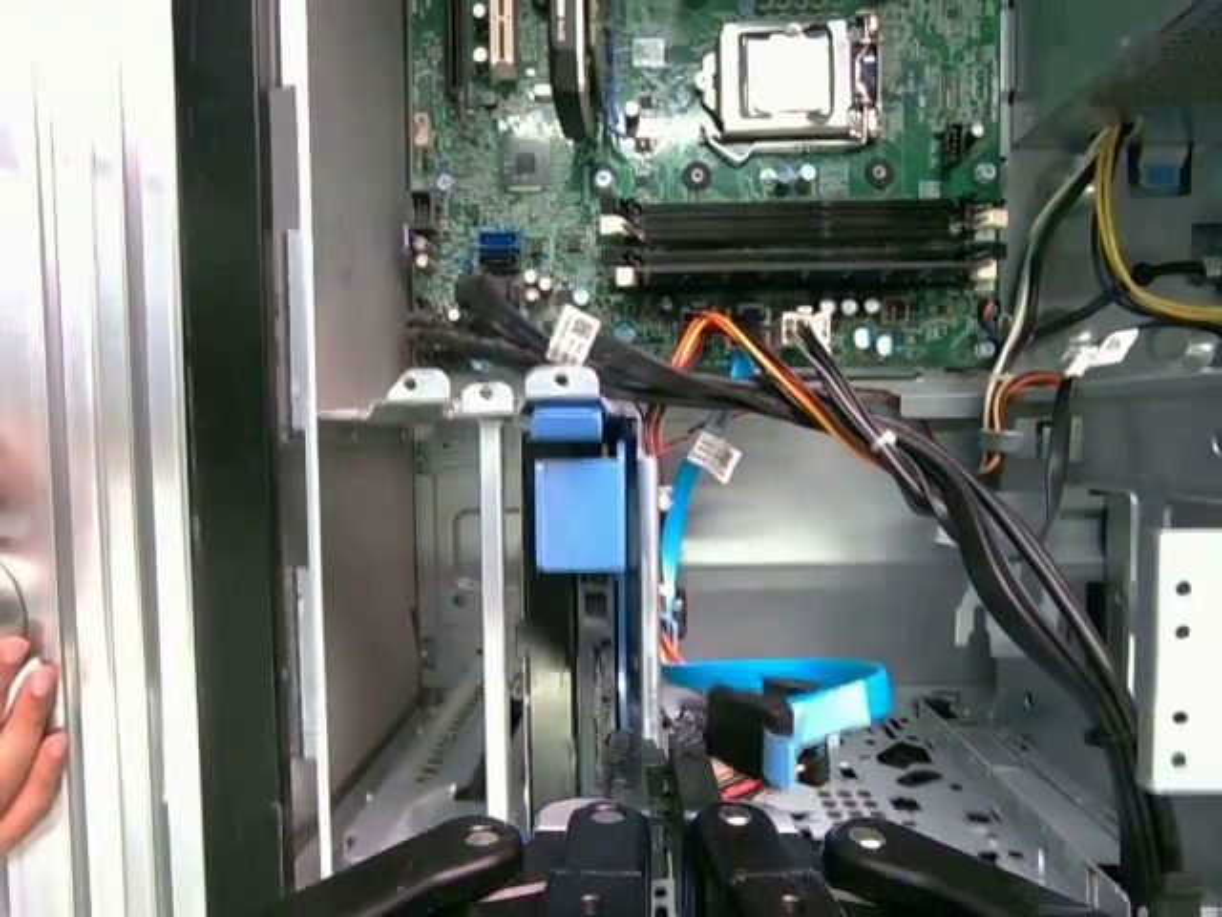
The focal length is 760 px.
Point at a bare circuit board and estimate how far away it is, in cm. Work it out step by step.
Position in the image: (520, 199)
Endpoints: (411, 184), (999, 184)
Apparent size = 999 - 411 = 588 px
Physical size ≈ 24.3 cm
Depth = focal length * physical size / apparent size = 760 * 24.3 / 588 = 31.4 cm
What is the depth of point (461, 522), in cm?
33.6
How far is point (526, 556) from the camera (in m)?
0.185
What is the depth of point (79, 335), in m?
0.346
